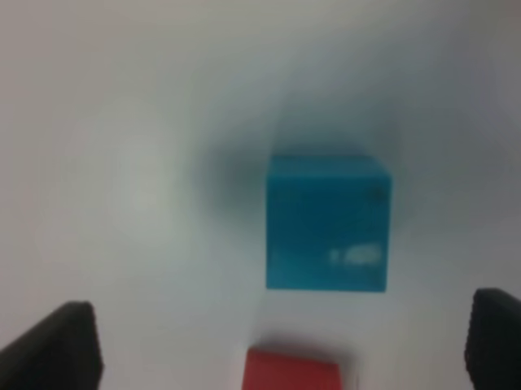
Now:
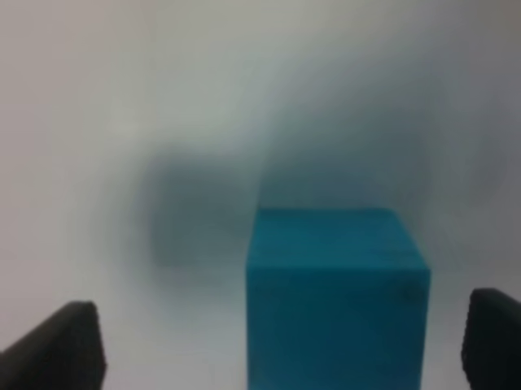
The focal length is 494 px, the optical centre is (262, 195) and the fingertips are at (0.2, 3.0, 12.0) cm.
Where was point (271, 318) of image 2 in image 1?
[283, 215]
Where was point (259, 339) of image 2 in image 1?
[274, 231]
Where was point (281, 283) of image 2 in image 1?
[290, 191]
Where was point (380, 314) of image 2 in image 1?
[358, 212]
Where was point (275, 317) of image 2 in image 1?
[286, 215]
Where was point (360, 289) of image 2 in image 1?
[344, 194]
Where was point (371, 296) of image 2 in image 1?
[351, 199]
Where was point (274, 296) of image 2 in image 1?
[285, 199]
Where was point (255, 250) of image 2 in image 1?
[273, 171]
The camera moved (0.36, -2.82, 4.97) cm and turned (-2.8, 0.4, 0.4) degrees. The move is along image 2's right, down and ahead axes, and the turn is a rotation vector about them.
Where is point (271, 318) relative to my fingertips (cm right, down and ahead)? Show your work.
Match in image 1: (283, 215)
Lens distortion: small
With the camera's turn undone = (283, 215) rotated by (2.8, -0.4, -0.4) degrees = (280, 191)
Shift in y = 191 - 318 = -127 px
Pixels from centre = 191 - 195 = -4 px
Depth = (focal length × move down - pixels from centre × move ahead) / shift = (494 × (-2.82) - (-4) × 4.97) / (-127) = (-1393.08 - (-19.88)) / (-127) = -1373.2 / (-127) = 10.8 cm
Right of the camera = (x - centre x) × depth / focal length = (271 - 262) × 10.8 / 494 = 0.2 cm
Down from the camera = (y - centre y) × depth / focal length = (318 - 195) × 10.8 / 494 = 2.7 cm
Offset = (right, down, depth) - fingertips = (0.2, 2.7, 10.8) - (0.2, 3.0, 12.0) = (0.0, -0.3, -1.2) cm
Between the fingers? yes
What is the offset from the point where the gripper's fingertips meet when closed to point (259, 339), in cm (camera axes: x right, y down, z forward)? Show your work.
Match in image 1: (274, 231)
Lens distortion: small
With the camera's turn undone = (274, 231) rotated by (2.8, -0.4, -0.4) degrees = (271, 207)
Shift in y = 207 - 339 = -132 px
Pixels from centre = 207 - 195 = 12 px
Depth = (focal length × move down - pixels from centre × move ahead) / shift = (494 × (-2.82) - 12 × 4.97) / (-132) = (-1393.08 - 59.64) / (-132) = -1452.72 / (-132) = 11.0 cm
Right of the camera = (x - centre x) × depth / focal length = (259 - 262) × 11.0 / 494 = -0.1 cm
Down from the camera = (y - centre y) × depth / focal length = (339 - 195) × 11.0 / 494 = 3.2 cm
Offset = (right, down, depth) - fingertips = (-0.1, 3.2, 11.0) - (0.2, 3.0, 12.0) = (-0.3, 0.2, -1.0) cm
Between the fingers? yes
